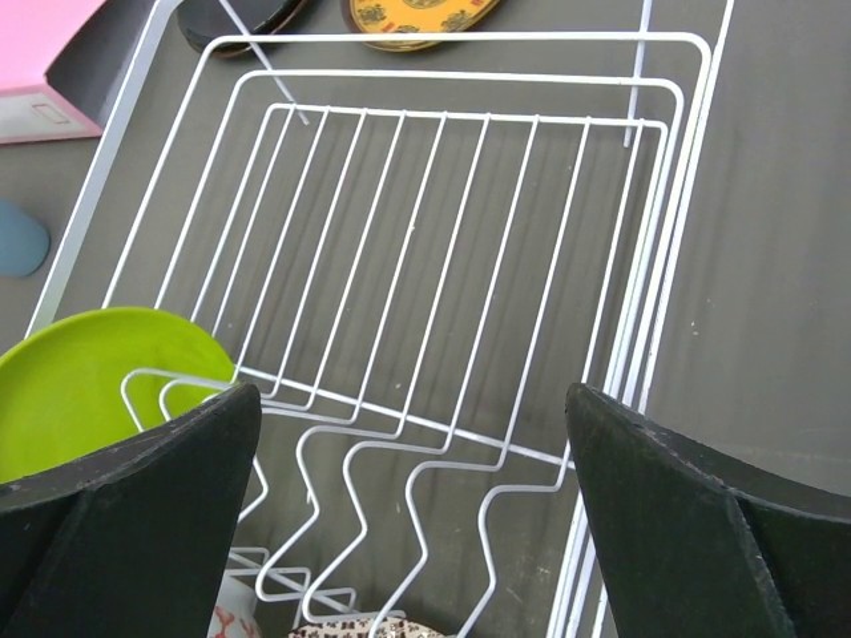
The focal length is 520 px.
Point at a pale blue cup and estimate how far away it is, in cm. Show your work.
Position in the image: (24, 239)
Edge pixels: (25, 213), (25, 275)
Span in pixels = 275 − 213 = 62 px
True span ≈ 5.9 cm
Distance = focal length × true span ÷ span in pixels = 520 × 5.9 ÷ 62 = 49.5 cm
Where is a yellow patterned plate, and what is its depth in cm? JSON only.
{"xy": [379, 20], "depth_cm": 41.2}
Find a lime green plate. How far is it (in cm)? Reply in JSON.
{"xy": [63, 411], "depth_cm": 26.8}
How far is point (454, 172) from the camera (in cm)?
35.4
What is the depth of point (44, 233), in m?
0.50
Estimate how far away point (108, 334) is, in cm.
27.7
